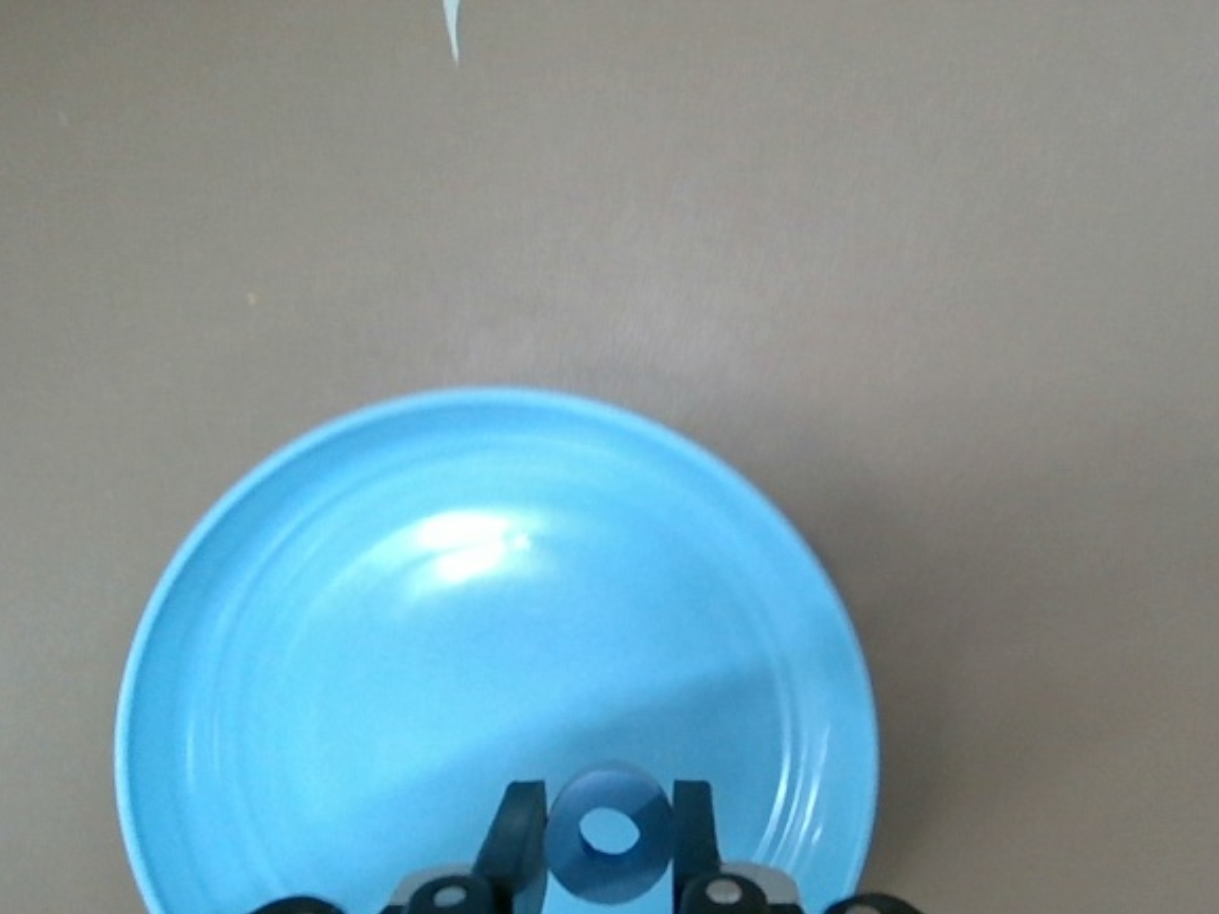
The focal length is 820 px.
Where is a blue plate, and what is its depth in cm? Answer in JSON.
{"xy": [469, 592], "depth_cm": 22.7}
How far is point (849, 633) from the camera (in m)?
0.212
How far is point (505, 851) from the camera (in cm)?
13.4
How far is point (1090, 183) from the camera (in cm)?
22.7
